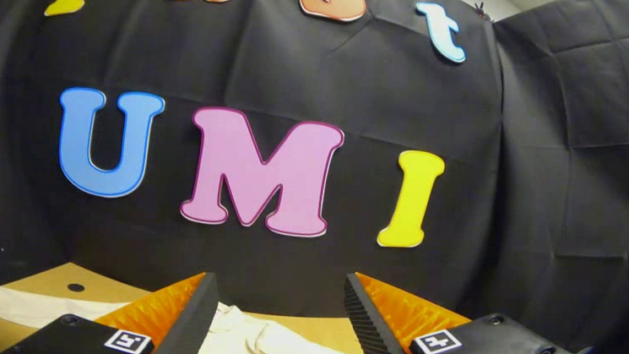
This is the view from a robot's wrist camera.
The surface at (326, 86) or the surface at (467, 96): which one is farther away from the camera? Answer: The surface at (467, 96)
Which lies at the greater depth: the surface at (242, 117) or the surface at (382, 3)? Answer: The surface at (382, 3)
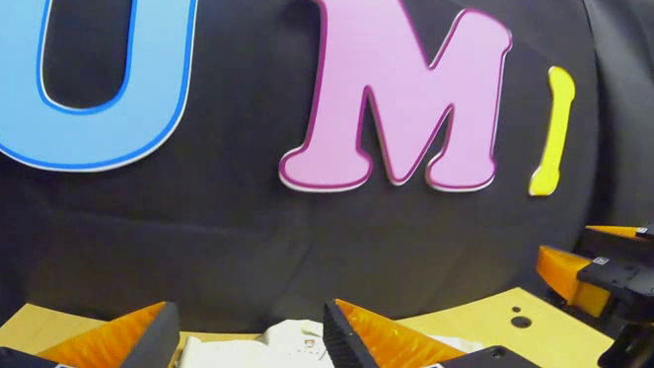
The surface at (320, 103) or the surface at (193, 40): which one is farther away from the camera? Answer: The surface at (320, 103)
Which lies at the greater depth: the surface at (72, 168) or the surface at (474, 33)? Answer: The surface at (474, 33)
